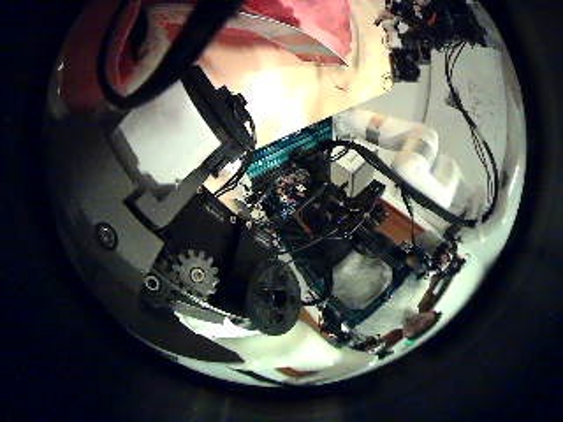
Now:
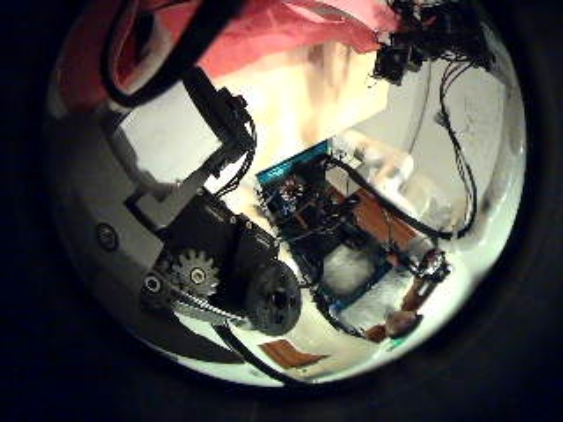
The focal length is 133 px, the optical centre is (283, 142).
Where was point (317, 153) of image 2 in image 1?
[319, 140]
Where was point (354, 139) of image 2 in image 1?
[363, 117]
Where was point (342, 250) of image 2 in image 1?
[354, 258]
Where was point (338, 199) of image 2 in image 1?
[346, 200]
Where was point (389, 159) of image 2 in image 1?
[413, 131]
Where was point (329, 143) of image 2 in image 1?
[334, 126]
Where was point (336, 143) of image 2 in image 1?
[342, 126]
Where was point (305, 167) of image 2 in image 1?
[305, 157]
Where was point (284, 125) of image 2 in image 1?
[274, 89]
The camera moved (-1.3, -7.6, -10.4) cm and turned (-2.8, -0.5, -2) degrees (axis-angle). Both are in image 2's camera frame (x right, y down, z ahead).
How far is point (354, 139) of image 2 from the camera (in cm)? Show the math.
Match in image 1: (363, 117)
Lens distortion: too large to triangulate
Depth ≈ 46.4 cm
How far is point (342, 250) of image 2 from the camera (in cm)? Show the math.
Match in image 1: (354, 258)
Lens distortion: too large to triangulate
Depth ≈ 53.9 cm
